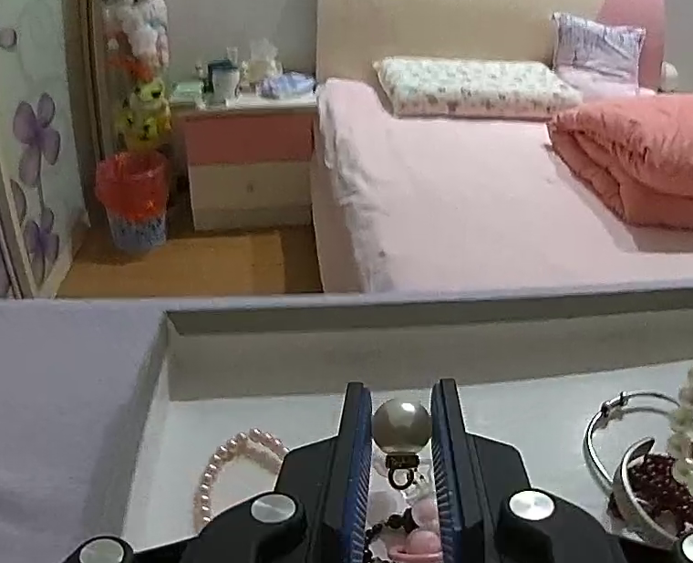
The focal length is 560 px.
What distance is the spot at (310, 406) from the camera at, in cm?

25.0 centimetres

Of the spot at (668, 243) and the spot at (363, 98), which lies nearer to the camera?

the spot at (668, 243)

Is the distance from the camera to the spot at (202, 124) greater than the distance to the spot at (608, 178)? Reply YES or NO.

YES

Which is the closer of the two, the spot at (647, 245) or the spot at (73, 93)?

the spot at (647, 245)

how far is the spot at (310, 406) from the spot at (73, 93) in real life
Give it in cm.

192.4 centimetres

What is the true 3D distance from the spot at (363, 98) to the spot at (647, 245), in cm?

110.9 centimetres

